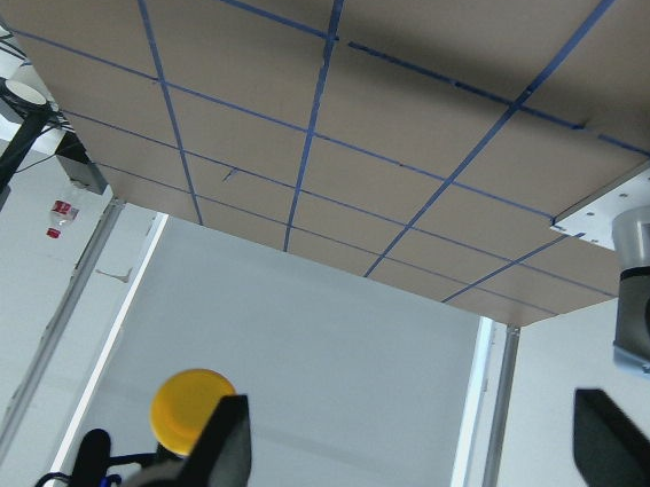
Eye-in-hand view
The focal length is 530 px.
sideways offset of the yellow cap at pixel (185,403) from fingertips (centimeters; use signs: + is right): -13.5
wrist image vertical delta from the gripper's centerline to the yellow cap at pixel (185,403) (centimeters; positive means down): 9.1
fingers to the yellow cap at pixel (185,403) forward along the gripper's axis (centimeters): 18.4
